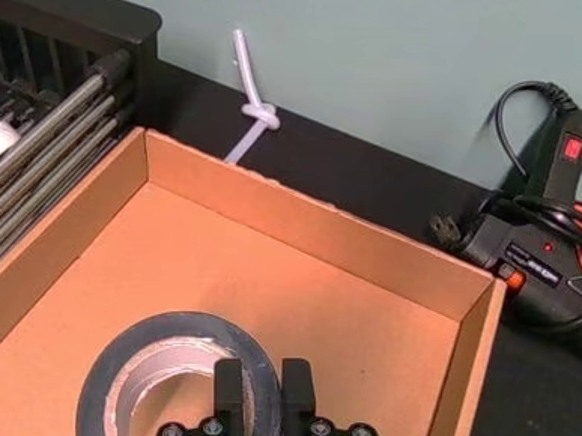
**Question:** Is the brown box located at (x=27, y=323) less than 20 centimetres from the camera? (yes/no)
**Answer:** No

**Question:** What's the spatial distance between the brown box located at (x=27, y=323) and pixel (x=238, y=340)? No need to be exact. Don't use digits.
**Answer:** Fourteen centimetres

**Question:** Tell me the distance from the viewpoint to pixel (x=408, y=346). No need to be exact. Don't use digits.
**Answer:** Twenty-nine centimetres

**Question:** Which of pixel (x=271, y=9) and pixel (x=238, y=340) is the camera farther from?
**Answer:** Pixel (x=271, y=9)

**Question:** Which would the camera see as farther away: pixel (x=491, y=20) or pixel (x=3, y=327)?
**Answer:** Pixel (x=491, y=20)

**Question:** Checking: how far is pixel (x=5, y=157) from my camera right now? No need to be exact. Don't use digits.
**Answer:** Twenty-four centimetres

